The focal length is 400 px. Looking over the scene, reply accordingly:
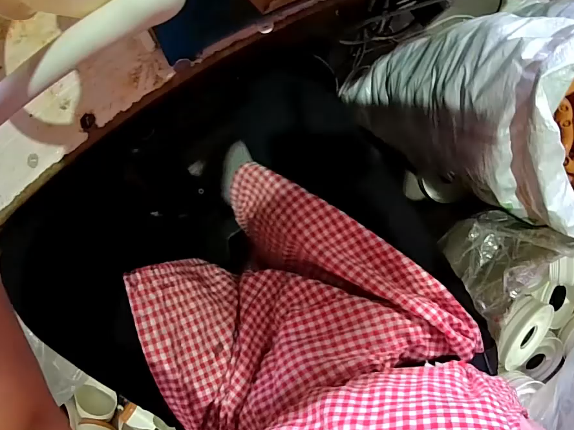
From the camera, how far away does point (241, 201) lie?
0.49m

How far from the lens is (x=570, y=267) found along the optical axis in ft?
2.19

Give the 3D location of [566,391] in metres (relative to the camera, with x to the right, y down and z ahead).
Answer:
(0.568, 0.371, 0.618)

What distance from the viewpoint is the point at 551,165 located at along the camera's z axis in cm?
45.8

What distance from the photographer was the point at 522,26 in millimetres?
513

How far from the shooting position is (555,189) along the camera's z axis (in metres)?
0.48

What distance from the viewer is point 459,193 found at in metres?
1.03

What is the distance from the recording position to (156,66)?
0.30 metres

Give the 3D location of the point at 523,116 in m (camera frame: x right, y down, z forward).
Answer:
(0.323, -0.145, 0.474)

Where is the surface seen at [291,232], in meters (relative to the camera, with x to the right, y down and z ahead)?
(0.005, 0.019, 0.432)

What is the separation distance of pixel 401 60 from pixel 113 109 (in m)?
0.67

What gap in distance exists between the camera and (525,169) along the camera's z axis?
1.643 feet

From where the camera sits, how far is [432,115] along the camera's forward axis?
2.221 feet
